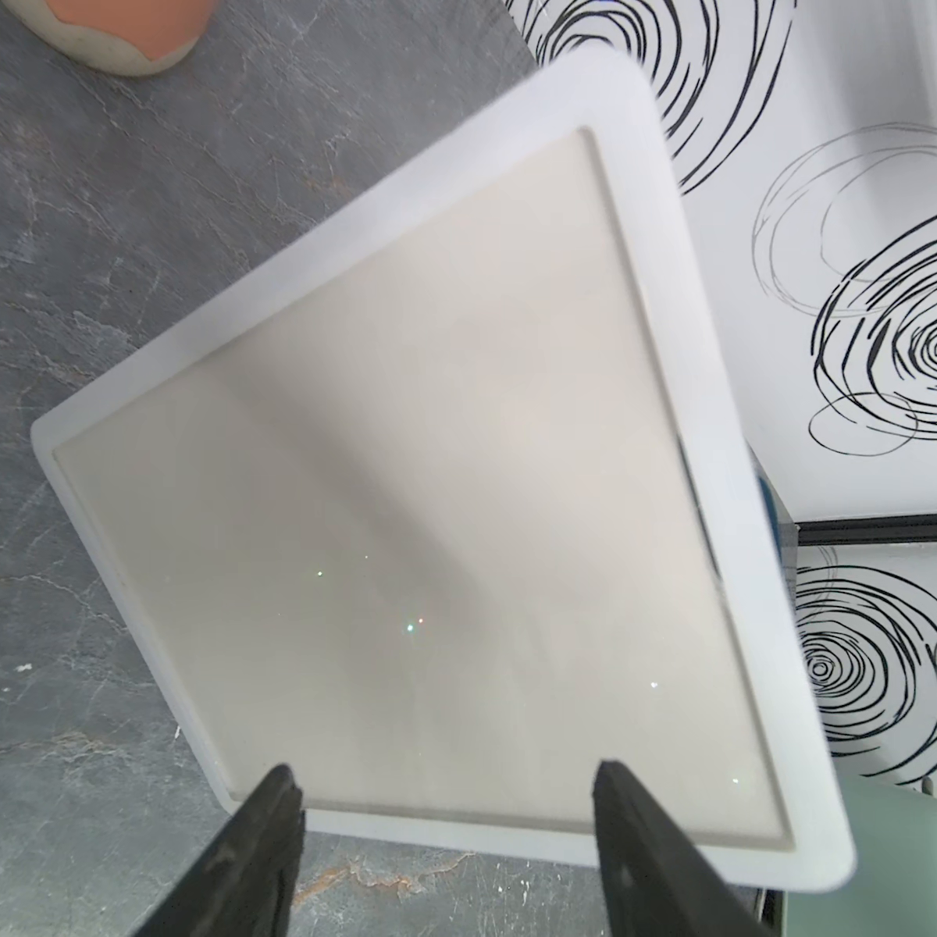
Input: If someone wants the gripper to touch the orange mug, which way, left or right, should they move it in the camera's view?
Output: left
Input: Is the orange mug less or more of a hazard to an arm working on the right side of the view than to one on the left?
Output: less
